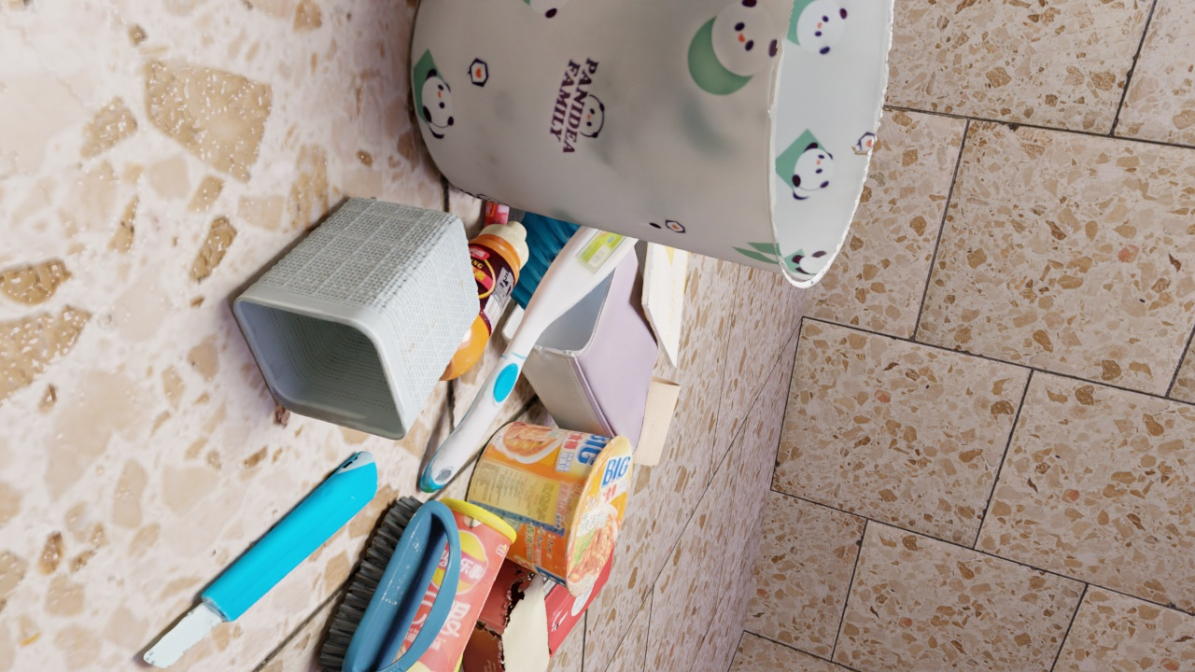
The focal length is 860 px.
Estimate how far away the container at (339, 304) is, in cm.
49.6
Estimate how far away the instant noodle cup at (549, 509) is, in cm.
79.8
